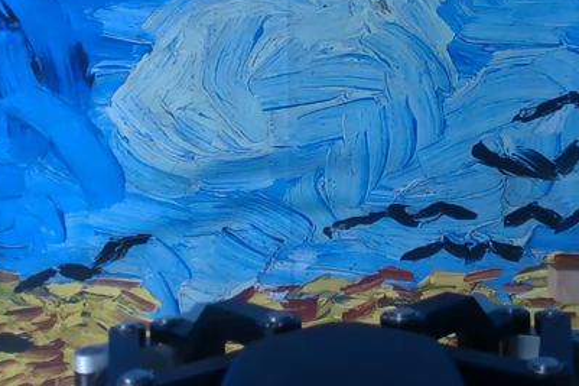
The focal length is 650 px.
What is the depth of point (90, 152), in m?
0.425
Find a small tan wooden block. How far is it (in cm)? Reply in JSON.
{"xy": [568, 278], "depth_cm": 41.4}
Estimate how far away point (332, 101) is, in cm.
42.8
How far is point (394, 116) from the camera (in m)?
0.429
